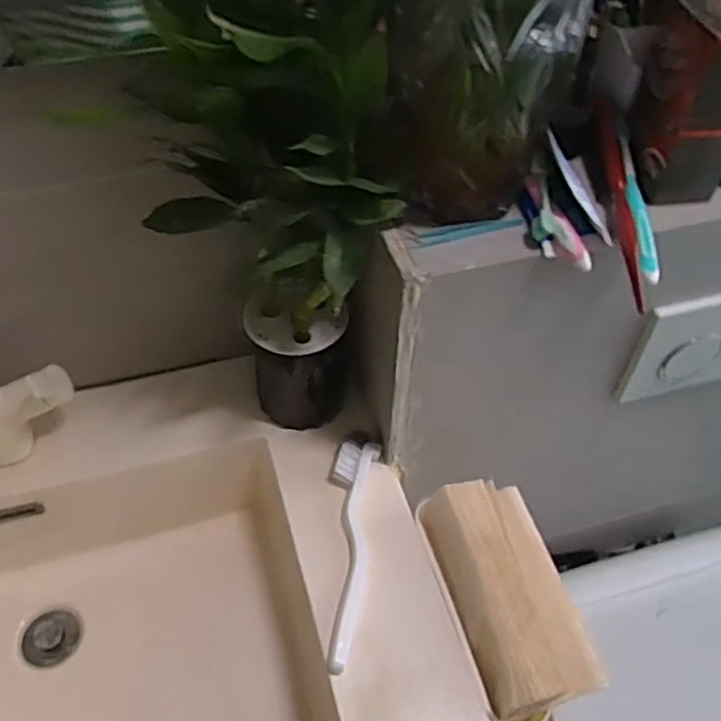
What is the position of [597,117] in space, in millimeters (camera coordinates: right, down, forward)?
(224, -230, 654)

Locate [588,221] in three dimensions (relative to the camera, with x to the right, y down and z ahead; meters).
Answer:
(0.186, -0.113, 0.565)

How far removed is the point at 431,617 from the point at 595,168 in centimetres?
45.2

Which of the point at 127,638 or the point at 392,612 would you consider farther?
the point at 127,638

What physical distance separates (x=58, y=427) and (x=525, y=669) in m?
0.555

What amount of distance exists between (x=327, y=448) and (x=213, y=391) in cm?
15.5

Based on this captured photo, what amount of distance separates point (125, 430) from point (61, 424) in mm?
70

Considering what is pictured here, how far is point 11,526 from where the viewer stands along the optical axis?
0.762m

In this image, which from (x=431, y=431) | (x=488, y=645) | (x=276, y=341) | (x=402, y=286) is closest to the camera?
(x=402, y=286)

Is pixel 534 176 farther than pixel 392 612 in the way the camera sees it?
No

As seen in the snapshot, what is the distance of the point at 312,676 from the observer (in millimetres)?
735

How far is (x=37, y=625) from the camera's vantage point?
2.542 feet

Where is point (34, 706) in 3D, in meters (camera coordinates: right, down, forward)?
(-0.343, 0.363, 0.727)

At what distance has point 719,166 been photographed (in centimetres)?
59.8

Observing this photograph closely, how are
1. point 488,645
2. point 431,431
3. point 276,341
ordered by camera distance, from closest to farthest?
point 488,645
point 276,341
point 431,431

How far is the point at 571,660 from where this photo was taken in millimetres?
594

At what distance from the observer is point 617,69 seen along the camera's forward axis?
641mm

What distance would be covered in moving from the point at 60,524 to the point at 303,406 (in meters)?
0.302

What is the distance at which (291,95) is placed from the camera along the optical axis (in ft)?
1.684

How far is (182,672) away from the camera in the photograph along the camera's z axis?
2.435 feet

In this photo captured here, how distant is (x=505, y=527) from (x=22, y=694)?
1.764 ft

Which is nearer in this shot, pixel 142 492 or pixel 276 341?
pixel 276 341

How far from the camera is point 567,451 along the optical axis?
873mm
